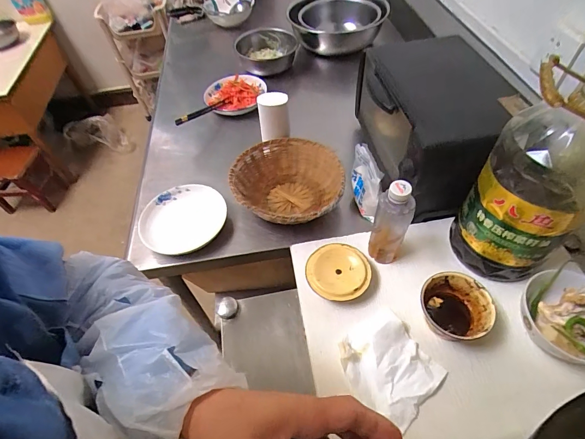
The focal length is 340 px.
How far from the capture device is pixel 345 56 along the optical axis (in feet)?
3.557

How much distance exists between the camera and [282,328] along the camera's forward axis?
59.2cm

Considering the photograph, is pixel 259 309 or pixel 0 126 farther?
pixel 0 126

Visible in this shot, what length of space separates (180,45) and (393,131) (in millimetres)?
922

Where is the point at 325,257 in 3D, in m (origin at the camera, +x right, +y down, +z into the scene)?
(0.061, 0.070, 0.626)

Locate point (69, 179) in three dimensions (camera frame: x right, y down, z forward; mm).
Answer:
(-1233, -221, 1863)

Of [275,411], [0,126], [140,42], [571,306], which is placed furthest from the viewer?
[140,42]

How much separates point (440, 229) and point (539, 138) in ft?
0.928

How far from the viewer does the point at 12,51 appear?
1.646 m

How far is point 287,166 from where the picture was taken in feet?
2.656

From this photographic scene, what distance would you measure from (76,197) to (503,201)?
79.46 inches

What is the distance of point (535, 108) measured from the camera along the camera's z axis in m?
0.429

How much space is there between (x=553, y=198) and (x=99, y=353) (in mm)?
513

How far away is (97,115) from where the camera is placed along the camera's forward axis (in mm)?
1913

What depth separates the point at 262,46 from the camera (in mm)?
1127

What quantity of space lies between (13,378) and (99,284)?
0.144m

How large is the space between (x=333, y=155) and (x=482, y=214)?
32.8cm

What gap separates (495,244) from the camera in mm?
527

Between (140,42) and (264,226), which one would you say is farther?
(140,42)

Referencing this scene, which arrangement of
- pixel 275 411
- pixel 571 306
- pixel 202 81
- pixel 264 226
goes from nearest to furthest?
pixel 275 411, pixel 571 306, pixel 264 226, pixel 202 81

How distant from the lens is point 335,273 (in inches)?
23.79

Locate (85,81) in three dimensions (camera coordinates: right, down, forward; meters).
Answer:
(-1.367, -0.909, 2.227)

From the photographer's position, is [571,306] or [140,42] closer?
[571,306]
